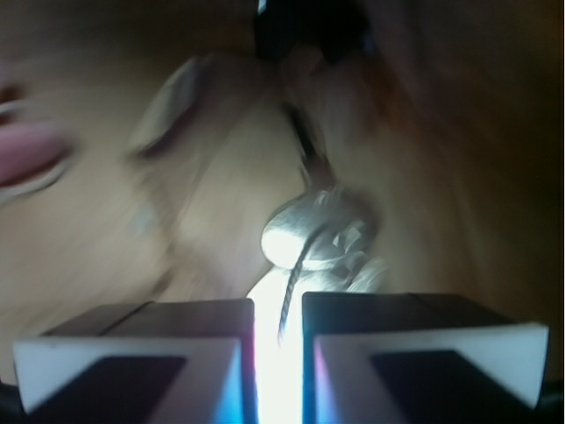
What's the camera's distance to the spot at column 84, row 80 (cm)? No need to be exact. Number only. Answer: 8
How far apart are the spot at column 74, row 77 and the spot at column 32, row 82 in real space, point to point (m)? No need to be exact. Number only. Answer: 0.01
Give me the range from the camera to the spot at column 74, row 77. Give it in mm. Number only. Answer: 79
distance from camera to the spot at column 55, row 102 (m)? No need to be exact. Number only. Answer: 0.08
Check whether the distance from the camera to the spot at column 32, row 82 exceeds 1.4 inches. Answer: yep
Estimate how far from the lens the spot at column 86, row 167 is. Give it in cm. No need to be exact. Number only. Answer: 8
